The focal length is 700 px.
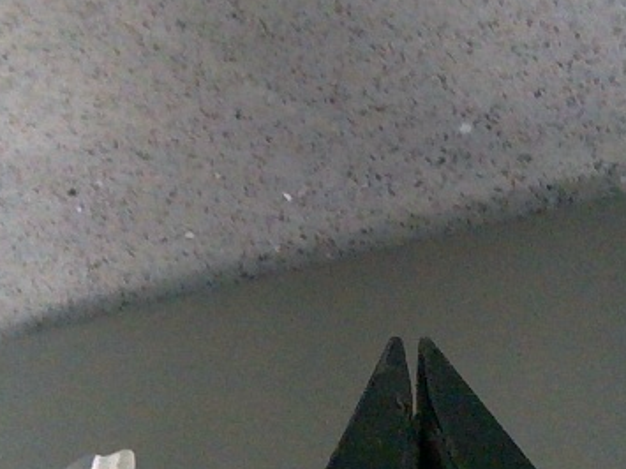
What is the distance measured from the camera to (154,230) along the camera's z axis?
0.996 feet

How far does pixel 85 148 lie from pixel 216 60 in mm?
78

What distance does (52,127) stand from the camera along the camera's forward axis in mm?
337

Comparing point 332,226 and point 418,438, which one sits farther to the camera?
point 332,226

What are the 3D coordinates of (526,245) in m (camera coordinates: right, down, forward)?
(0.068, 0.004, 0.223)

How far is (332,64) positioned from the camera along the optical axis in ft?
0.889

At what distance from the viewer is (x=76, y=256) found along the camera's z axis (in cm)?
32.3

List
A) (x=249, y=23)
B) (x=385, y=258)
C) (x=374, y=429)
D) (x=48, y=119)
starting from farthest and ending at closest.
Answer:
(x=48, y=119) > (x=249, y=23) > (x=385, y=258) > (x=374, y=429)

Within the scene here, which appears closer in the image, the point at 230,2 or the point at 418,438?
the point at 418,438

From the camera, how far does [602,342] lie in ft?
0.684

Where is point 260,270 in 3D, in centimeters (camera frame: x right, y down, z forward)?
(-2.1, 1.4, 27.8)

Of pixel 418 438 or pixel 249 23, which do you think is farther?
pixel 249 23

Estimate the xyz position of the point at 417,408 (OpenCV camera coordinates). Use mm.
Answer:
(13, 21, 86)

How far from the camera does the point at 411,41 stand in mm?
257

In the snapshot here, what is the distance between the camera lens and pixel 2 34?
14.11 inches

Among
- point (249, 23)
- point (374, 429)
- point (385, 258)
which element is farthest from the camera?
point (249, 23)

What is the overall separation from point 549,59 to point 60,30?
0.763 ft

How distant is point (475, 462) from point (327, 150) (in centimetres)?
20.4

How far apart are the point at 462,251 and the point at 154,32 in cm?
17.3

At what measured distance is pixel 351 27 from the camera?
10.55 inches

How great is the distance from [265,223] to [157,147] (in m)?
0.065

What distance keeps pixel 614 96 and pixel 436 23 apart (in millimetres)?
69

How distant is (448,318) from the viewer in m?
0.232
